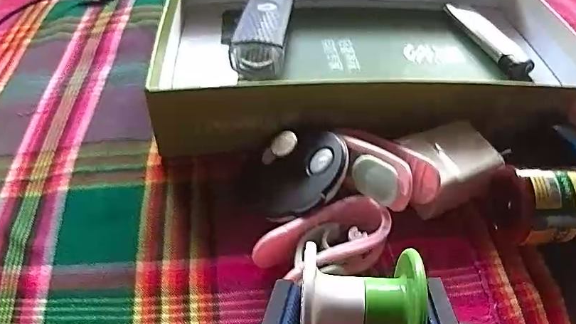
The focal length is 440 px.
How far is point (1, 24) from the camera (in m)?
0.241
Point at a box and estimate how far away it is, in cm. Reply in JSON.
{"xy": [392, 68], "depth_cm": 24.0}
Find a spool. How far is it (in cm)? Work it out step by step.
Position in the image: (338, 306)
Edges: (301, 302), (427, 308)
Size in the image = sqrt((427 - 301)**2 + (308 - 302)**2) = 126 px
Real size ~ 3.0 cm
Depth = focal length * real size / size in the image = 440 * 3.0 / 126 = 10.5 cm
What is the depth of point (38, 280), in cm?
13.0
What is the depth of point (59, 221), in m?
0.148
